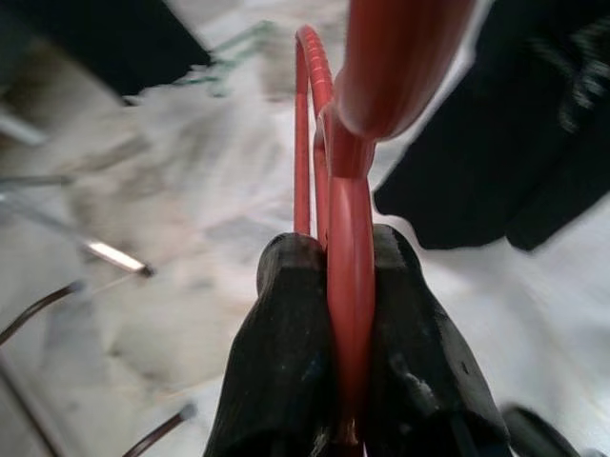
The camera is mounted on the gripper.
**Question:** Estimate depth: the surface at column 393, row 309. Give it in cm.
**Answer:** It's about 6.1 centimeters away.

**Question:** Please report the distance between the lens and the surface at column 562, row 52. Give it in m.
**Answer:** Roughly 0.336 meters.

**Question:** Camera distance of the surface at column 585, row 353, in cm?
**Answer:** Somewhere near 65.7 centimeters.

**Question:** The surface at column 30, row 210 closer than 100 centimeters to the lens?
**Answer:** yep

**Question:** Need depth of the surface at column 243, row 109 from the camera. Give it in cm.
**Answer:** Somewhere near 98.4 centimeters.

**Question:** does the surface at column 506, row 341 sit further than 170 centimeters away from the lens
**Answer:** nope

